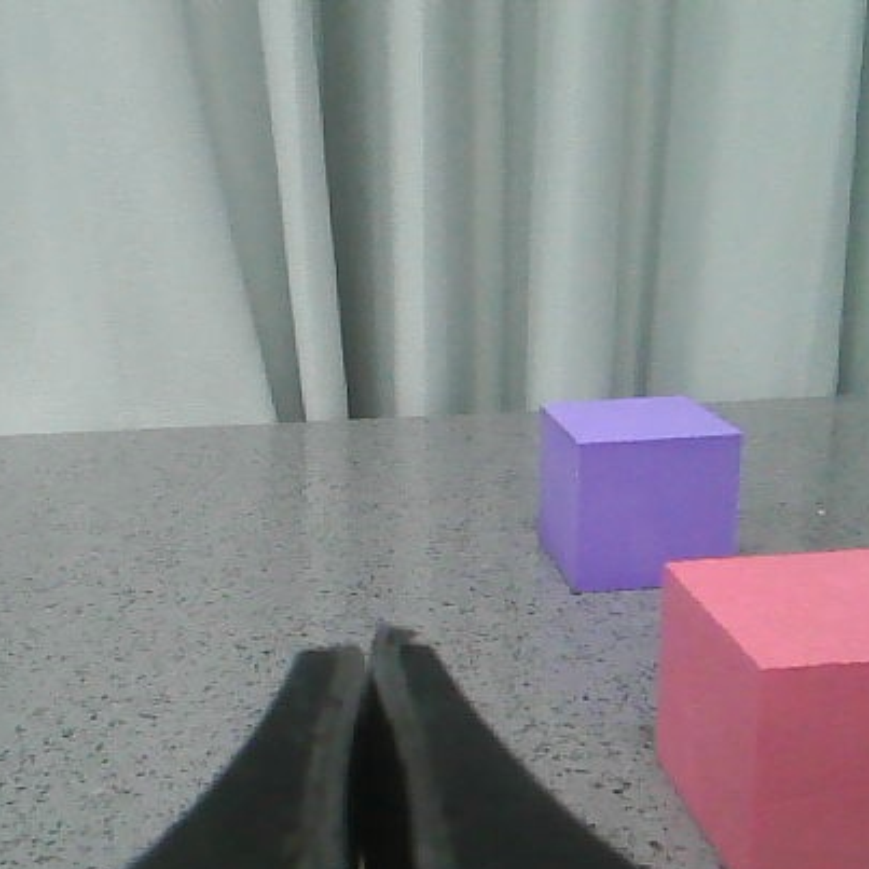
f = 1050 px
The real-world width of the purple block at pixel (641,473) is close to 77 millimeters.
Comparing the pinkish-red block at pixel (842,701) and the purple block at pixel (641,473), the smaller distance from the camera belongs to the pinkish-red block.
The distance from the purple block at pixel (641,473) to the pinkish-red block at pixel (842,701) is 167 millimeters.
